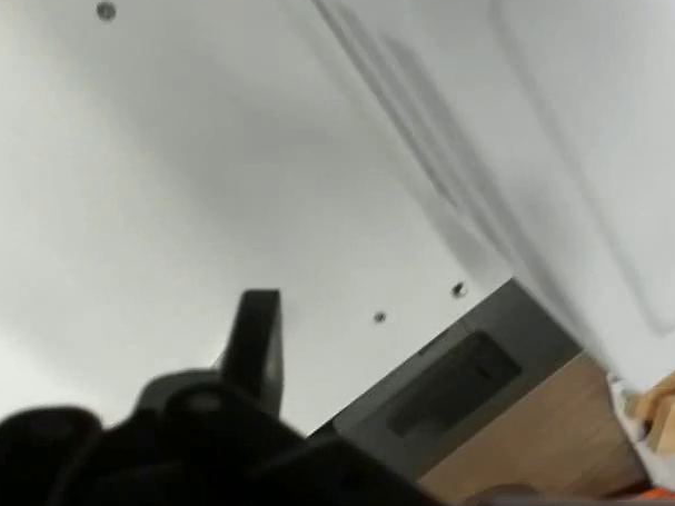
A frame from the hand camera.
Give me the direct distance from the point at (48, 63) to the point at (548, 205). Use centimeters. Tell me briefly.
Roughly 22.5 cm.

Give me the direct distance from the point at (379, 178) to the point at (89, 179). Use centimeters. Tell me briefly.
Roughly 14.5 cm.

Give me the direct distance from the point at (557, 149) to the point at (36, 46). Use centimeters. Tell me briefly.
Roughly 22.7 cm.

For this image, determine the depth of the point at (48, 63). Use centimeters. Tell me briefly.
Around 35.6 cm.

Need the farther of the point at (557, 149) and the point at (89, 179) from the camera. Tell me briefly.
The point at (89, 179).

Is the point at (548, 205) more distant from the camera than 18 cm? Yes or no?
yes

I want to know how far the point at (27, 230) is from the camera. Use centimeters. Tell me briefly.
Around 38.6 cm.

